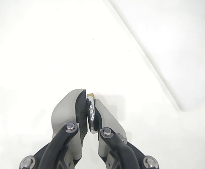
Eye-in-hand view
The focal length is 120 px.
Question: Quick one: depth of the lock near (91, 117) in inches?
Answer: 4.4 inches.

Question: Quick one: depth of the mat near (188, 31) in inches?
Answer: 7.3 inches.

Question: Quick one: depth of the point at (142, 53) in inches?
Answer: 7.0 inches.

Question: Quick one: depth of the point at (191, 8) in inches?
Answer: 7.4 inches.

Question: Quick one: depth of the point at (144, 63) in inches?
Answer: 7.0 inches.

